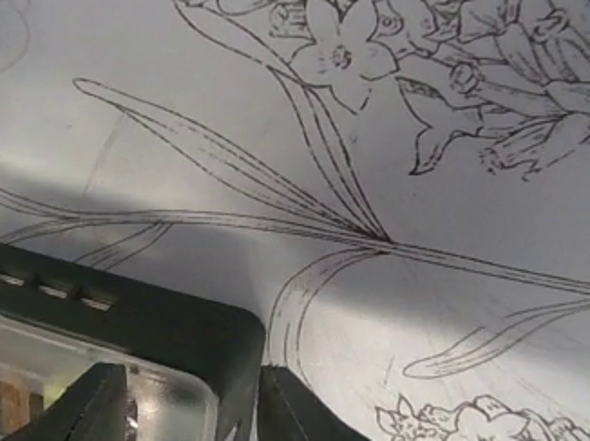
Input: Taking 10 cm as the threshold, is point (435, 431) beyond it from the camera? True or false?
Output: true
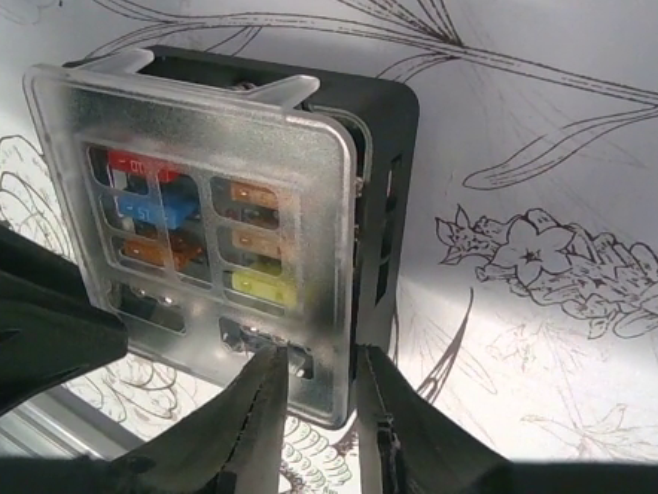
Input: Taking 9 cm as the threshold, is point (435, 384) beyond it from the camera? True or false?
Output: true
